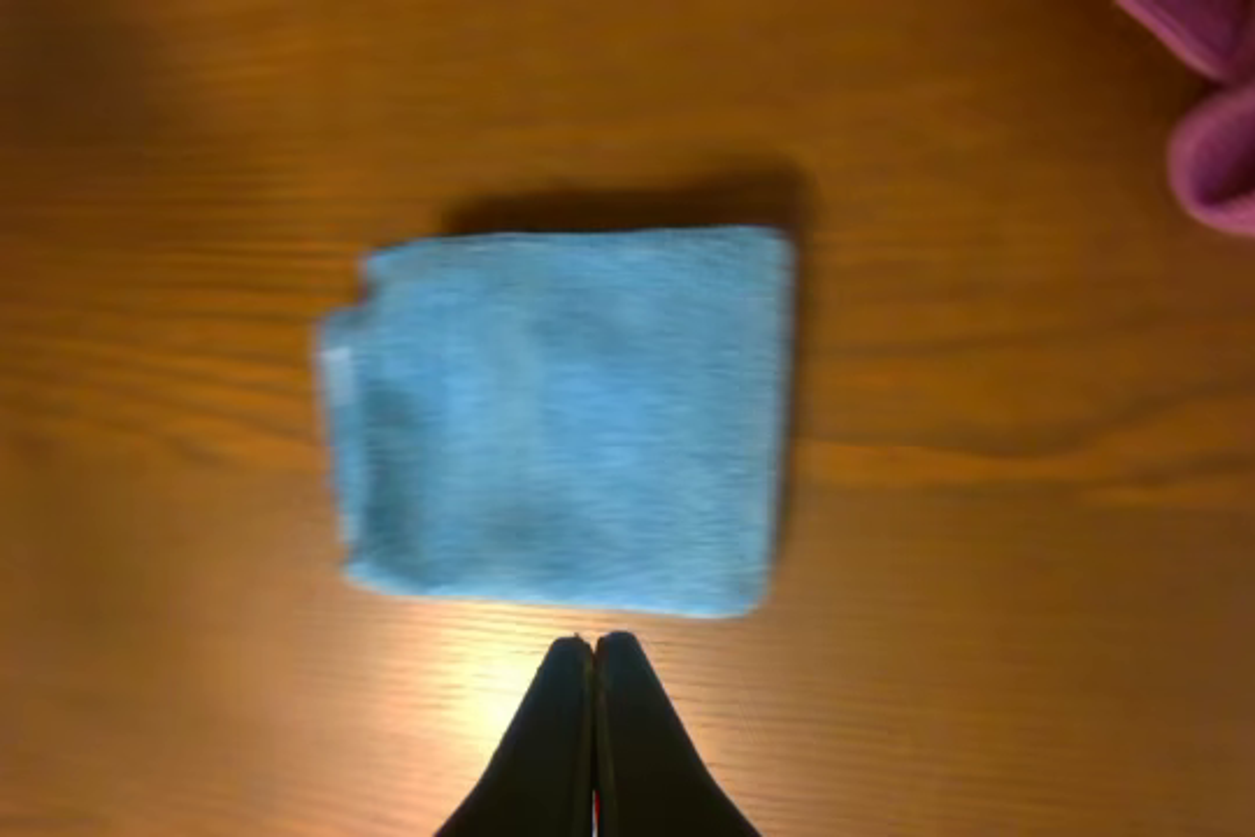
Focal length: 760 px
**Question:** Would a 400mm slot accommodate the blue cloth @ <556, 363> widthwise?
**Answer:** yes

